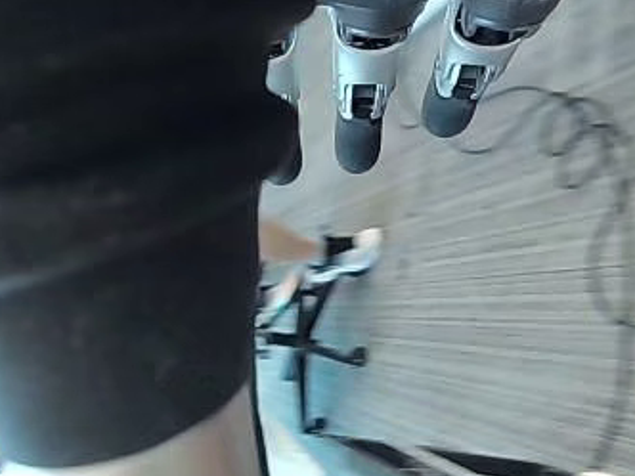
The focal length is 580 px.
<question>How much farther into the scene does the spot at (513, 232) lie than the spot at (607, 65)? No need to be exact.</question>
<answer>approximately 0.2 m</answer>
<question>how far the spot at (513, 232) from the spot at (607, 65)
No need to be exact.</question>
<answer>approximately 0.4 m</answer>
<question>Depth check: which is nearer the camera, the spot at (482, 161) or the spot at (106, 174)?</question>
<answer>the spot at (106, 174)</answer>
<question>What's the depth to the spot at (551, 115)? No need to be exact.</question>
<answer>approximately 1.2 m</answer>
